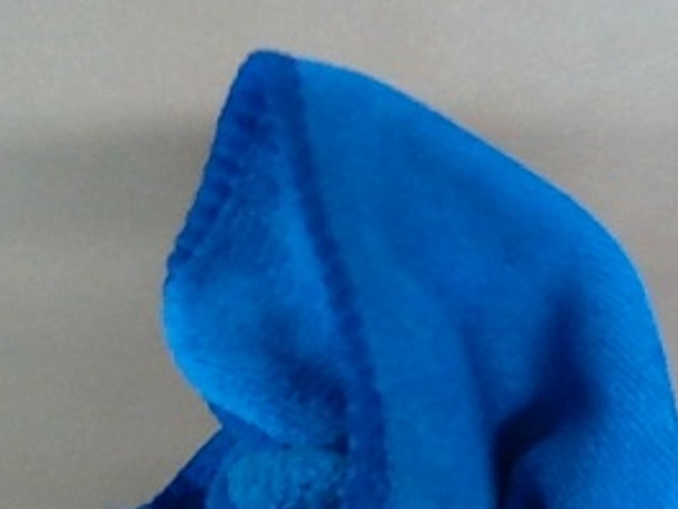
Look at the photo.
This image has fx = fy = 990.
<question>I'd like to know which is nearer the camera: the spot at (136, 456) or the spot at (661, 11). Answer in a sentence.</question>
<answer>The nearer to the camera, of the spot at (136, 456) and the spot at (661, 11), is the spot at (661, 11).</answer>
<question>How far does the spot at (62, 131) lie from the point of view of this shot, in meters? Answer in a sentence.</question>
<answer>The distance from the camera to the spot at (62, 131) is 0.303 m.</answer>
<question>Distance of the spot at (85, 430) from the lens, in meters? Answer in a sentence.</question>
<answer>The spot at (85, 430) has a depth from the camera of 0.321 m.</answer>
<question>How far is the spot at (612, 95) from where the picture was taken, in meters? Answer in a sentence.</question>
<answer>The spot at (612, 95) has a depth from the camera of 0.272 m.</answer>
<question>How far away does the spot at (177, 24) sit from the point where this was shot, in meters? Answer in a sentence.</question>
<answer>Relative to the camera, the spot at (177, 24) sits at a depth of 0.290 m.</answer>
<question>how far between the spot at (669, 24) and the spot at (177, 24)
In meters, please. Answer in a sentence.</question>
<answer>The Euclidean distance from the spot at (669, 24) to the spot at (177, 24) measures 0.135 m.</answer>
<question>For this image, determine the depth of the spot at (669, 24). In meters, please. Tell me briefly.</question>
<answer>The spot at (669, 24) sits 0.266 m from the camera.</answer>
